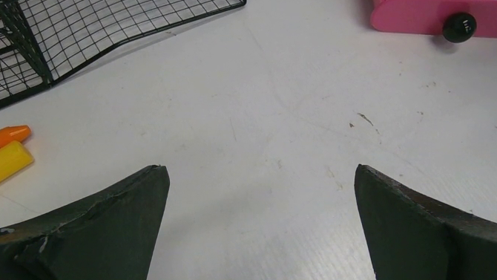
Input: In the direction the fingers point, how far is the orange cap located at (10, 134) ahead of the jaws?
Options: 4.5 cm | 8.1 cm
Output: 8.1 cm
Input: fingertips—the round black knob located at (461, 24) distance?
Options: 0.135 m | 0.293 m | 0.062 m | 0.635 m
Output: 0.293 m
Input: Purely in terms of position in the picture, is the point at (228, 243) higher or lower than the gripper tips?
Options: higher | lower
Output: lower
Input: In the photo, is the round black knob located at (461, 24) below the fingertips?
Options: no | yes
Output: no
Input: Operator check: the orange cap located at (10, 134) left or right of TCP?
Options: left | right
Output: left
